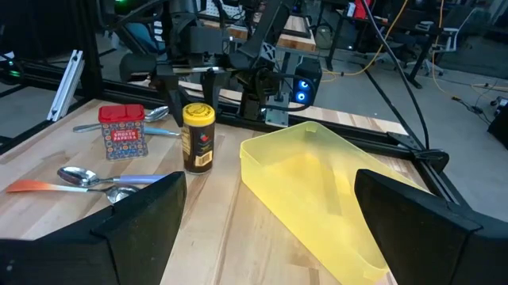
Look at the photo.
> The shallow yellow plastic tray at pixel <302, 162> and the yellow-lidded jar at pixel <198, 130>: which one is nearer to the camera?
the yellow-lidded jar
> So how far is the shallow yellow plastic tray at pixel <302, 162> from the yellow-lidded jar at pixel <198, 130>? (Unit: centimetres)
22.0 centimetres
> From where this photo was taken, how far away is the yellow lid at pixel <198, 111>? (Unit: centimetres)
37.8 centimetres
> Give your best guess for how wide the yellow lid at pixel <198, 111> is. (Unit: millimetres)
44 millimetres
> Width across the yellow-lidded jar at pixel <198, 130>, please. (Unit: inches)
1.9 inches
